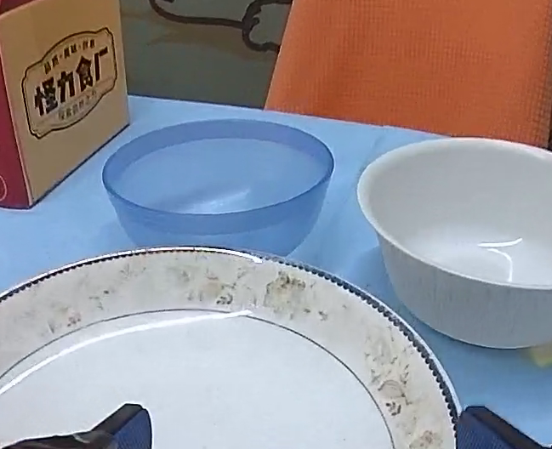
In terms of depth, which comes first from the camera: the surface at column 153, row 415 or the surface at column 351, row 236? Answer: That would be the surface at column 153, row 415.
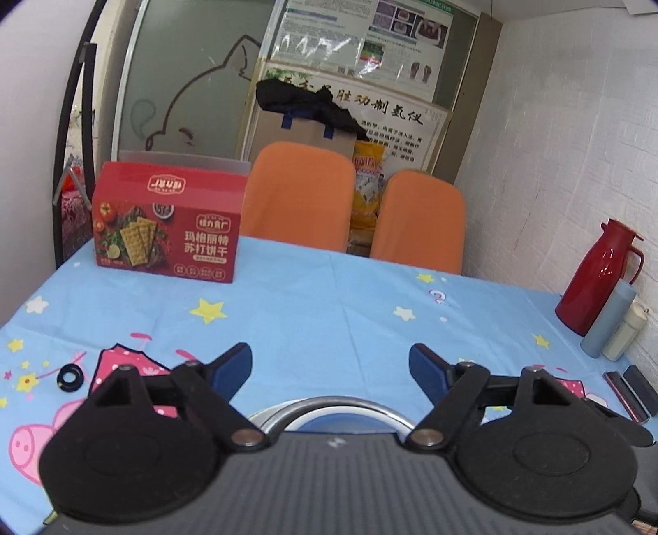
In terms of depth, which comes first from the camera: the surface at column 285, row 73 or the surface at column 287, row 224? Answer: That would be the surface at column 287, row 224.
